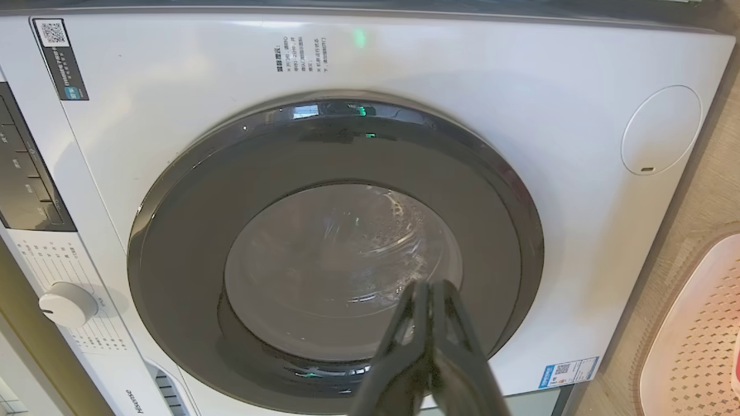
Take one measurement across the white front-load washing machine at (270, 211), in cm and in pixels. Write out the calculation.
Real size ≈ 81.3 cm
Edge pixels: (0, 232), (677, 181)
Size in pixels = √((677 − 0)² + (232 − 181)²) = 679 px
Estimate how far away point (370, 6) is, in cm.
39.1
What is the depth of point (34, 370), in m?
0.484
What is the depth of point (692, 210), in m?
0.567
